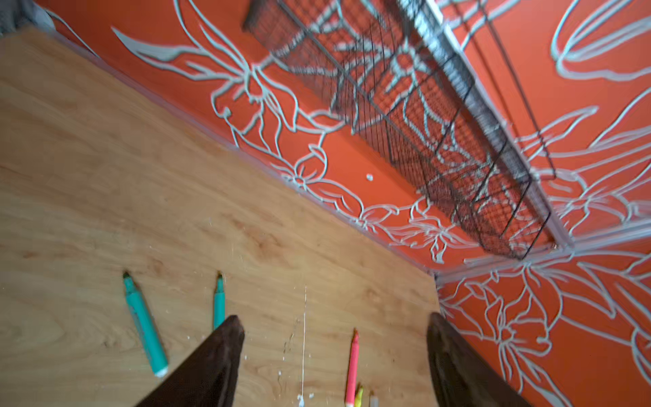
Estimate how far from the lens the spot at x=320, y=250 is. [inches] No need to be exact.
21 in
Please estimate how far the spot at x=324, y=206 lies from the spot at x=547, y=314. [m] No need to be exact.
0.70 m
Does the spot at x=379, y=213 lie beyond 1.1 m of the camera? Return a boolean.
false
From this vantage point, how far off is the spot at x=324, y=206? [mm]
620 mm
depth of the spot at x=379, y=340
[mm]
542 mm
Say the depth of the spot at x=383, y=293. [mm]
623 mm
